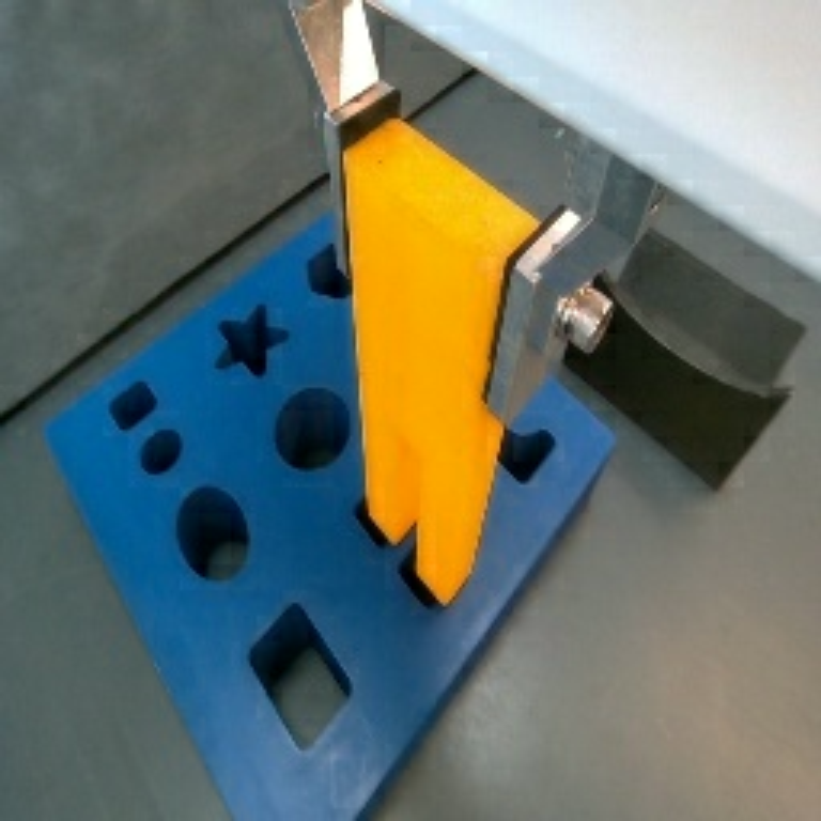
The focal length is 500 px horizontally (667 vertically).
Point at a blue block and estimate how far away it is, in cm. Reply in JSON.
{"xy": [232, 437], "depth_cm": 27.5}
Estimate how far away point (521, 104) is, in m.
0.523
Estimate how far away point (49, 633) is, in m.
0.275
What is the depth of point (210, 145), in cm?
40.0
